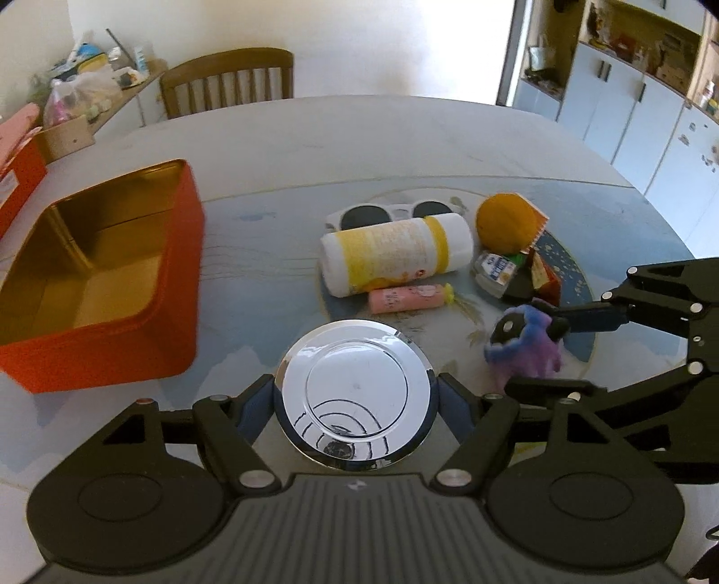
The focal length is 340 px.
[request] Pixel [570, 128] or pixel [274, 136], which one's closer? Tell me briefly.
[reply] pixel [274, 136]
[request] From the camera's point of view, which is nearer: pixel [485, 108] or pixel [87, 239]? Tell me briefly.
[reply] The closer one is pixel [87, 239].
[request] In terms of distance to the camera, which is greater: pixel [586, 360] or pixel [498, 166]? Tell me briefly.
[reply] The more distant is pixel [498, 166].
[request] How far does pixel [601, 181] lie from the point of view of this shot, in metres? Round it. Tell me briefly.
[reply] Roughly 0.40 m.
[request] Estimate, in the real 3D scene, the distance from pixel [570, 128] to pixel [87, 239]. [metres] Round it. Tell me briefly.
[reply] Just about 2.80 m.
